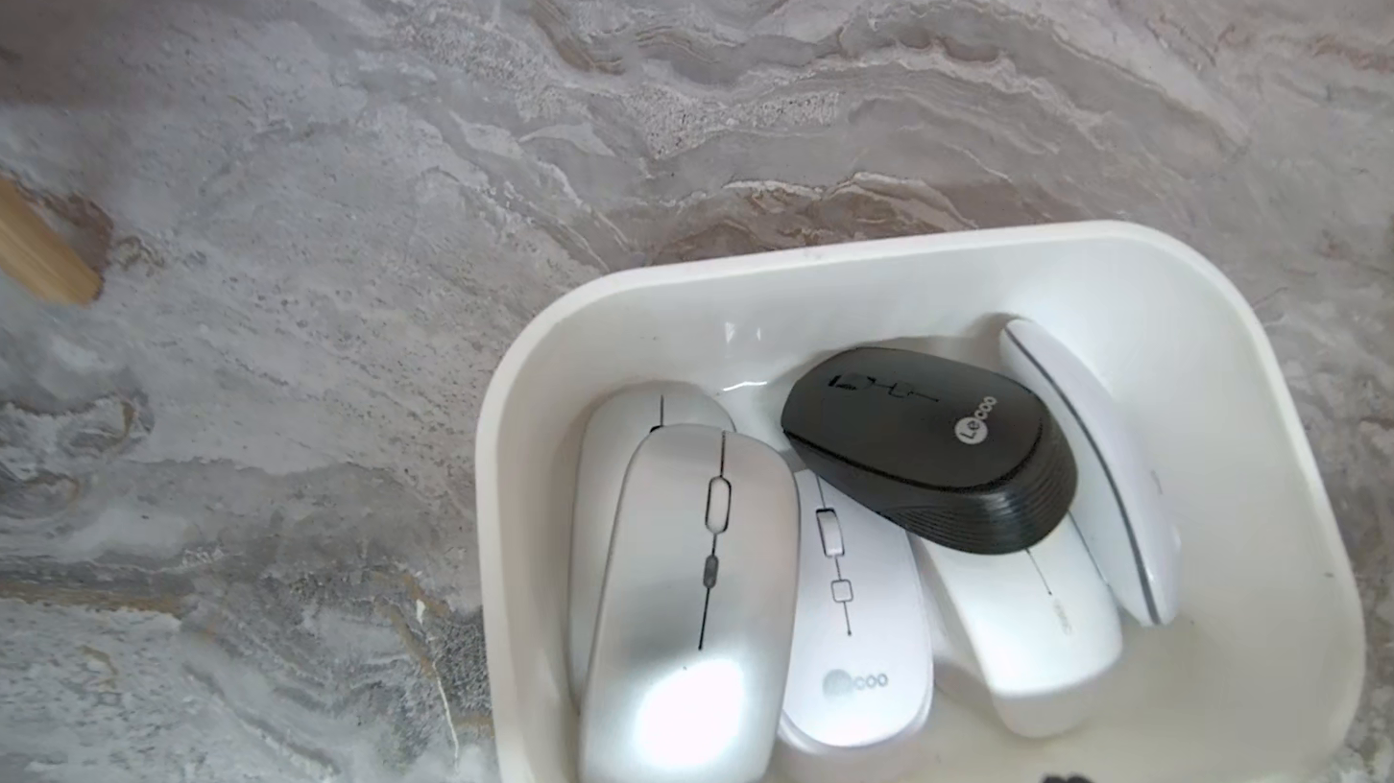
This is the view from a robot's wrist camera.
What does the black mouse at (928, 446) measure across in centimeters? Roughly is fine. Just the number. 6
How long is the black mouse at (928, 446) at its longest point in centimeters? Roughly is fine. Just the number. 10
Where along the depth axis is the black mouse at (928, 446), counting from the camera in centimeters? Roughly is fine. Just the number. 20
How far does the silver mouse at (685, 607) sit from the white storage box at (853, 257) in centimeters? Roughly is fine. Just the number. 11
